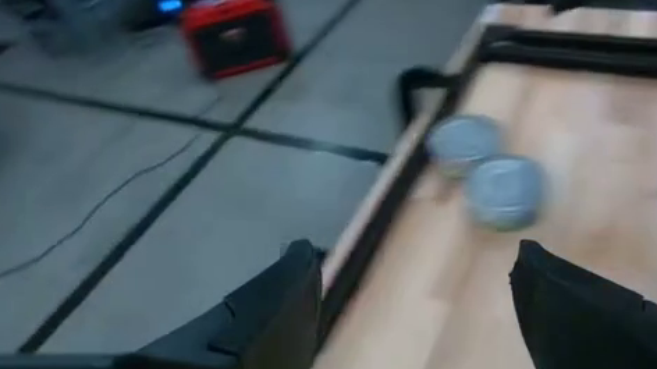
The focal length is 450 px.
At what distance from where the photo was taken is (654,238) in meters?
0.409

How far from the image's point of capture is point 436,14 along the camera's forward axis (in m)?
2.596

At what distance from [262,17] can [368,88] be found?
0.677m

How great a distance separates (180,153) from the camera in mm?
2196

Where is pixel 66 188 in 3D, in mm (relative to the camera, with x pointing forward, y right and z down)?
(2205, -1208, 20)

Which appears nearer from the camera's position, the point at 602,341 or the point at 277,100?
the point at 602,341

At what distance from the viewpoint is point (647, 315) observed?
6.3 cm

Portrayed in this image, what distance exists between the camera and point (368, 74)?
2.313 m

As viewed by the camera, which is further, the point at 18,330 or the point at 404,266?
the point at 18,330

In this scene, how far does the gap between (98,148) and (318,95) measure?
1.147 metres

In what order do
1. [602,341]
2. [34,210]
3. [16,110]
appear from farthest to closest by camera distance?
1. [16,110]
2. [34,210]
3. [602,341]

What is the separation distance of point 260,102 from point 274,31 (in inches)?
15.92

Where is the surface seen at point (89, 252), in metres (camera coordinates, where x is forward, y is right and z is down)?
(1.864, -0.934, 0.269)

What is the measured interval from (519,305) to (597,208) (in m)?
0.430

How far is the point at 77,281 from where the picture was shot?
1769mm

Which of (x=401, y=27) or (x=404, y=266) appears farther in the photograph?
(x=401, y=27)

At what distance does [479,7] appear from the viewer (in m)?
2.553

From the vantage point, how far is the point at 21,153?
2.515 metres

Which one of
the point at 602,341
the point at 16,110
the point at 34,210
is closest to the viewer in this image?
the point at 602,341

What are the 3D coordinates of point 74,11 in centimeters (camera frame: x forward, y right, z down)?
(292.1, -155.0, -106.1)

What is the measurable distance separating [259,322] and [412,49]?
2484mm

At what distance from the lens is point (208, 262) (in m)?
1.680

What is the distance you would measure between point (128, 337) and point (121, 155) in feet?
3.474
